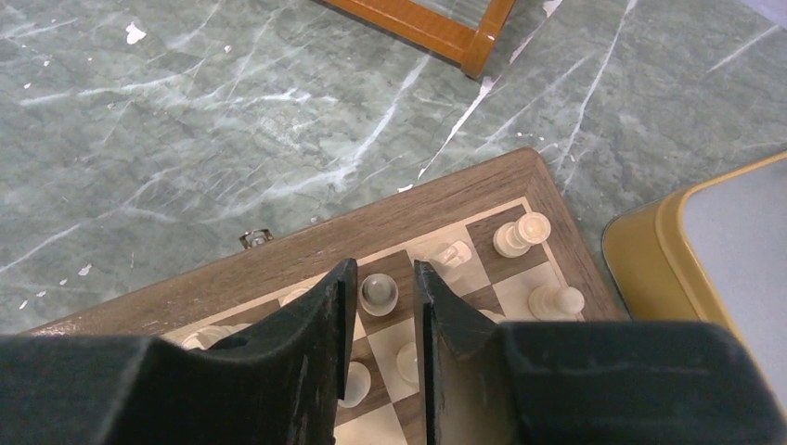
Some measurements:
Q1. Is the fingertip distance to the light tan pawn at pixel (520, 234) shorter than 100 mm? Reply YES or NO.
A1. YES

